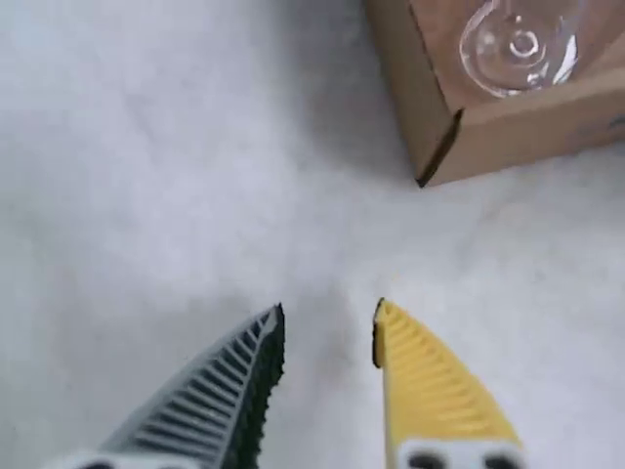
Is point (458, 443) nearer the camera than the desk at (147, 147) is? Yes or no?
Yes.
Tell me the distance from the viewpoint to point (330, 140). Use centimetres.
17.8 cm.
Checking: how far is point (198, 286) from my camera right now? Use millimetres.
173 mm.
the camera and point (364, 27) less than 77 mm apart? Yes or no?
No.
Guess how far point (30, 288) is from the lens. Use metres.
0.177 m.
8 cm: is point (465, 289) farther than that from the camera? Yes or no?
Yes.
